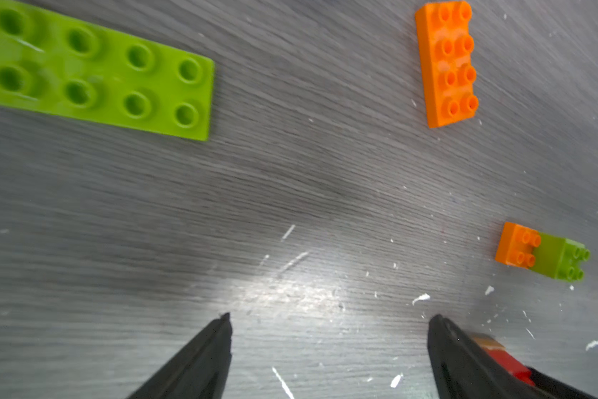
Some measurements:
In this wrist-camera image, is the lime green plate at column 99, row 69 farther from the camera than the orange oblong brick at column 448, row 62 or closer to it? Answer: Closer
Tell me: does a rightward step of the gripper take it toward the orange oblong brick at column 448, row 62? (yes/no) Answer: Yes
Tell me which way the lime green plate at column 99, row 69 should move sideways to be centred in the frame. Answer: Right
